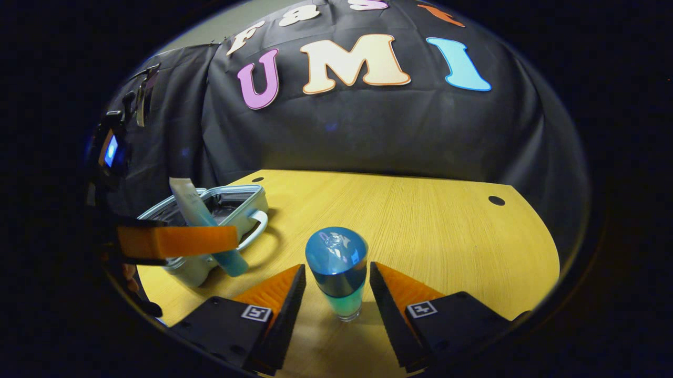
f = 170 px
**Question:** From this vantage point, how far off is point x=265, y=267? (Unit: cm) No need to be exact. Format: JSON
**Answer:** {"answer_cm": 25}

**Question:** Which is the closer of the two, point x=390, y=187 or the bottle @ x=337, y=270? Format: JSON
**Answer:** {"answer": "bottle @ x=337, y=270"}

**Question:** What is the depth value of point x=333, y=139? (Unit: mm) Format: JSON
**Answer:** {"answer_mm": 598}

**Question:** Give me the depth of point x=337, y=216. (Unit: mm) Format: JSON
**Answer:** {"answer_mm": 379}

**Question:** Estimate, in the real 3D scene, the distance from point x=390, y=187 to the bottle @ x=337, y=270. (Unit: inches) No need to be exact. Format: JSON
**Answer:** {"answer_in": 17}

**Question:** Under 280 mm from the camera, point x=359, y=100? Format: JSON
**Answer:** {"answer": false}

